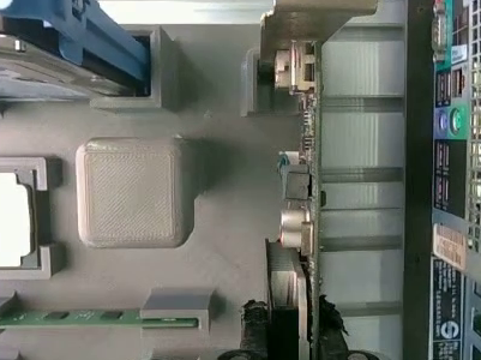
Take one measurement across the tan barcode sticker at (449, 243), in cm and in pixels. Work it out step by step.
Physical size ≈ 1.8 cm
Edges: (449, 228), (449, 264)
Size in pixels = 264 − 228 = 36 px
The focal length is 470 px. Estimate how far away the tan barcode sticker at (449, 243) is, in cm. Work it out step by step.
Distance from the camera = focal length × physical size / size in pixels = 470 × 1.8 / 36 = 23.5 cm
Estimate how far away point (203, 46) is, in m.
0.256
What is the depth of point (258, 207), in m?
0.265
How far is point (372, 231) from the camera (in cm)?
27.4
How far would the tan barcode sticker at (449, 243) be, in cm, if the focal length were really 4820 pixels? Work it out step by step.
Distance from the camera = focal length × physical size / size in pixels = 4820 × 1.8 / 36 = 241.0 cm
